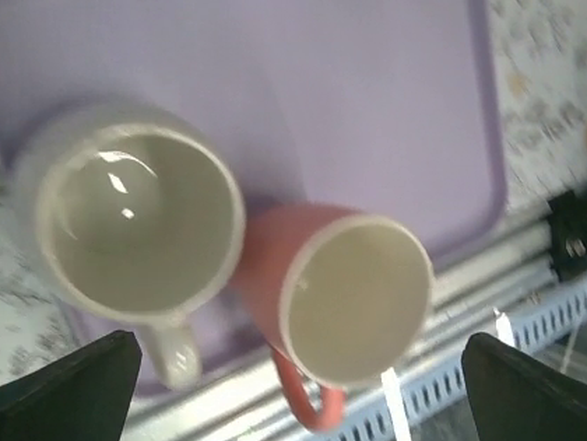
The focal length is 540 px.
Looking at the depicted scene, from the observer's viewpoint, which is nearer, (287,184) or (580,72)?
(287,184)

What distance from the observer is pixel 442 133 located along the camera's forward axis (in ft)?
1.238

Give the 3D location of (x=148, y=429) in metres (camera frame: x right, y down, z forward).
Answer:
(-0.087, 0.126, 0.319)

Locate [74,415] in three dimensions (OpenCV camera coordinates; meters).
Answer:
(-0.044, 0.039, 0.106)

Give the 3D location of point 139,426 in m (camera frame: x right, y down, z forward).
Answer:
(-0.092, 0.123, 0.316)

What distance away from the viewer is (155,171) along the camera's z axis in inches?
11.21

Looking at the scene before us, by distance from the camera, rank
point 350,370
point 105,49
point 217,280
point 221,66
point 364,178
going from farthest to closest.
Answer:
point 364,178 > point 221,66 > point 105,49 > point 350,370 > point 217,280

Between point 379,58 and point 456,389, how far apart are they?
10.39 inches

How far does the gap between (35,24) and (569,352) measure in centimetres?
48.5

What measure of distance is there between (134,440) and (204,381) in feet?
0.174

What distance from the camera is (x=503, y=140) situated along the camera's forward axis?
15.41 inches

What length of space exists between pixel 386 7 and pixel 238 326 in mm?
216

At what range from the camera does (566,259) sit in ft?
1.467

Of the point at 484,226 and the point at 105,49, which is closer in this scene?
the point at 105,49

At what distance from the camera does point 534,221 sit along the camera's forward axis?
43.7cm

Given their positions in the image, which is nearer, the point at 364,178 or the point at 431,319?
the point at 364,178

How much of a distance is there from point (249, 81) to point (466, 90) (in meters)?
0.159

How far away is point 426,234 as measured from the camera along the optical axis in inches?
15.19

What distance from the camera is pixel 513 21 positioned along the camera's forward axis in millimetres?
393

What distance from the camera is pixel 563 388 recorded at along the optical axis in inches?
3.77

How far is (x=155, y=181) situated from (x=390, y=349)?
14.8 cm

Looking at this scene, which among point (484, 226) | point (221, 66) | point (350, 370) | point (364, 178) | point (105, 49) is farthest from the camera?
point (484, 226)

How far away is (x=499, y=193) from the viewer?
1.324ft
